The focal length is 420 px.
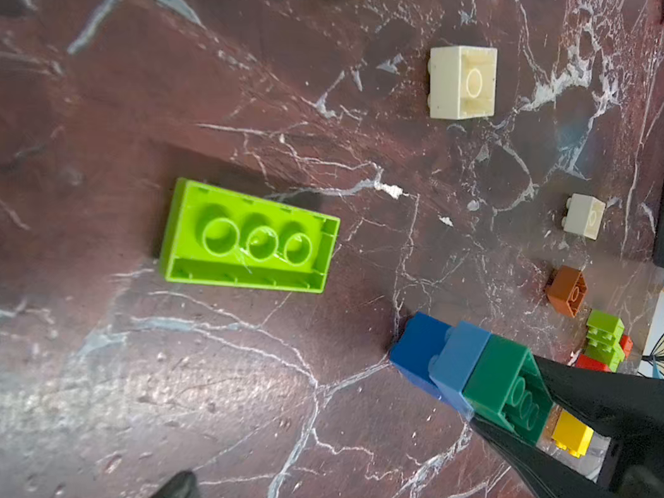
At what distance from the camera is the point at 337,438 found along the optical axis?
23.7cm

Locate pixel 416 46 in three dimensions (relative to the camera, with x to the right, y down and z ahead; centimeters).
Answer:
(4.4, -9.5, 20.8)

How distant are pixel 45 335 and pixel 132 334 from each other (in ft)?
0.078

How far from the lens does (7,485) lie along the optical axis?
0.504ft

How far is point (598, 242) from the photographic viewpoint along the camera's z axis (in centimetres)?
41.6

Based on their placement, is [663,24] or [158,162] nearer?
[158,162]

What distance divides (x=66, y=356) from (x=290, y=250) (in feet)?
0.262

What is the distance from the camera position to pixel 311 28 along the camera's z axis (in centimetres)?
17.5

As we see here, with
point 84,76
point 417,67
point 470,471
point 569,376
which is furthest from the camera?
point 470,471

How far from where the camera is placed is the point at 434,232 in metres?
0.248

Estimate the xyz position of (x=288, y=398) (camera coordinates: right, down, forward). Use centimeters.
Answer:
(-1.9, 6.7, 21.1)

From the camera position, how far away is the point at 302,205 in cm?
19.1

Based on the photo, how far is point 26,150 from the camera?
0.447 ft

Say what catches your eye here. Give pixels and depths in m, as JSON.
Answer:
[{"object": "small cream brick", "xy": [585, 217], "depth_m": 0.332}, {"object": "orange brick", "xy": [567, 291], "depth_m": 0.340}, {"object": "flat lime green brick", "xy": [250, 246], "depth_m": 0.173}, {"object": "dark green lego brick", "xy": [506, 400], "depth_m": 0.183}]

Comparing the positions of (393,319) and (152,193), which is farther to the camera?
(393,319)

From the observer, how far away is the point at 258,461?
20.9cm

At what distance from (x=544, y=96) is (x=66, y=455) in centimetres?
32.2

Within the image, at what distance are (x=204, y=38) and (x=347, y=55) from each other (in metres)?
0.061
